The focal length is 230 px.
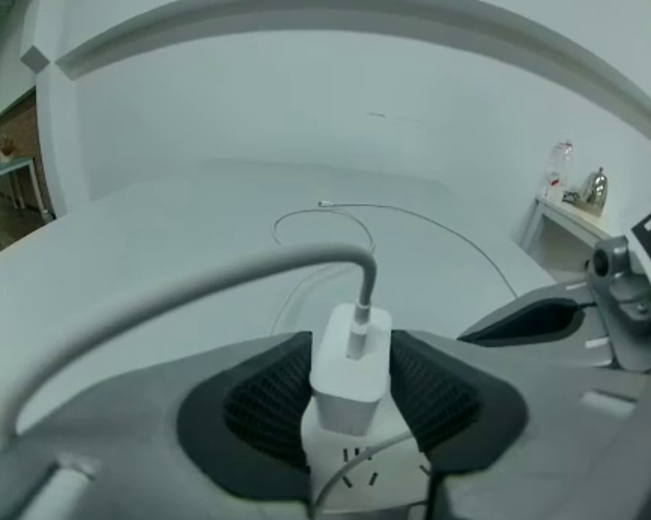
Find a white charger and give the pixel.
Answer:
(349, 388)

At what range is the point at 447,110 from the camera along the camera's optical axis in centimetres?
74.4

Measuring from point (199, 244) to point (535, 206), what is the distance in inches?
54.81

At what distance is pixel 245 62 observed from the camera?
0.791 meters

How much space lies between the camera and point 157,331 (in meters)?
0.205

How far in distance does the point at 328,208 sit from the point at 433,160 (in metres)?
0.689

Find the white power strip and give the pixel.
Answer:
(360, 484)

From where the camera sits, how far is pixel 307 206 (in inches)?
19.36

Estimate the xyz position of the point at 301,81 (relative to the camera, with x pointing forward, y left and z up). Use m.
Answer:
(0.805, 0.125, 0.763)

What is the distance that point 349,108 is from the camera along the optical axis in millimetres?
832

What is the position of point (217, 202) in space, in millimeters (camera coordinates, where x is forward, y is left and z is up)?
(489, 249, 126)

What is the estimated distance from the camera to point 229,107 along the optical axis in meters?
0.917

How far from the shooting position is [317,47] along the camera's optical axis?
71.1cm

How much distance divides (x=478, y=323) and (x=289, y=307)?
184mm

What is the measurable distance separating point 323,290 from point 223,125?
1.107 m

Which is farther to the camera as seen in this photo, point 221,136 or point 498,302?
point 221,136

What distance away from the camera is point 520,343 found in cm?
11.1

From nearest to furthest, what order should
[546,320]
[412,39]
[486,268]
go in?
[546,320] < [486,268] < [412,39]

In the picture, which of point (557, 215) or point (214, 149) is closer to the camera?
point (557, 215)
